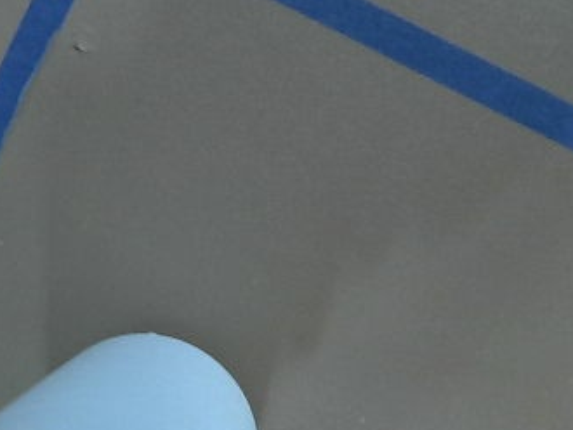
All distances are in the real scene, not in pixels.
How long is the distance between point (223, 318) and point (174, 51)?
0.234ft

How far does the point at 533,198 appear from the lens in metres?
0.21

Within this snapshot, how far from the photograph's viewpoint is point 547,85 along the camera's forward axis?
20.9cm

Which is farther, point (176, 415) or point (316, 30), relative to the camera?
point (316, 30)

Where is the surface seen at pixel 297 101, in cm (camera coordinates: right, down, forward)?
(0.3, -2.9, 20.5)

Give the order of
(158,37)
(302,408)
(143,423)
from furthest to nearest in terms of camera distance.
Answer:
(302,408) → (158,37) → (143,423)

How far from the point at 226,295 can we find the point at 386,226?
4.5 centimetres

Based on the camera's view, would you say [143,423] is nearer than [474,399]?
Yes

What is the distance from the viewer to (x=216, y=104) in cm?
20.4

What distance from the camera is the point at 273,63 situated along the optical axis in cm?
20.3

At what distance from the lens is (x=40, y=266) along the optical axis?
0.21 m

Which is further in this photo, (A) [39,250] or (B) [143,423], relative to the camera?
(A) [39,250]

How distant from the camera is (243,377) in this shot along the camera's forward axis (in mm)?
218

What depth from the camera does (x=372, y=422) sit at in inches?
8.75

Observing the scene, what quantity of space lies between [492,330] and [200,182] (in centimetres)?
8.5

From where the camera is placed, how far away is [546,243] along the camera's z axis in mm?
216

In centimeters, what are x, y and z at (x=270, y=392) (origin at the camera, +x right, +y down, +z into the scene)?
(-0.5, 4.7, 21.9)

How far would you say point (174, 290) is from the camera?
0.21 m

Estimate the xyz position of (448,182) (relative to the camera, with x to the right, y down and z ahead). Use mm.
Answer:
(41, -8, 212)

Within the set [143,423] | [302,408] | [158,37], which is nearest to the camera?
[143,423]

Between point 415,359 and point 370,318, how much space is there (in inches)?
0.65

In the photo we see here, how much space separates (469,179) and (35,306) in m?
0.12
